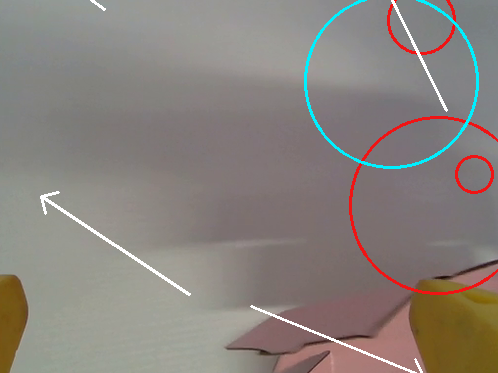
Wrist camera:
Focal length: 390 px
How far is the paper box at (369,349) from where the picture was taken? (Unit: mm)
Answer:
270 mm.
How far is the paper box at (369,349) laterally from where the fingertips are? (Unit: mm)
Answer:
103 mm right.
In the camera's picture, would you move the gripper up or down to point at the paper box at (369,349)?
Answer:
Down.
